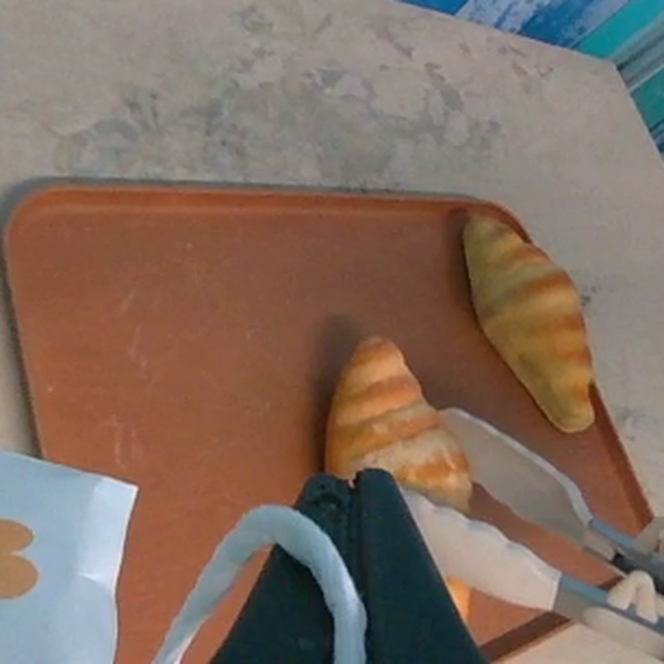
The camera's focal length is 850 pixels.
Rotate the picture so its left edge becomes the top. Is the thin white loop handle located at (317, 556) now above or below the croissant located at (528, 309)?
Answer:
above
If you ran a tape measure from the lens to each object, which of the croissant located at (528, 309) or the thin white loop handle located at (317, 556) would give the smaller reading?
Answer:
the thin white loop handle
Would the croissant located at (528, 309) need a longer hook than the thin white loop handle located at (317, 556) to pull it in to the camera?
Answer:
yes
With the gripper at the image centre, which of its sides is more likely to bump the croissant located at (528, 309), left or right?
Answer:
right
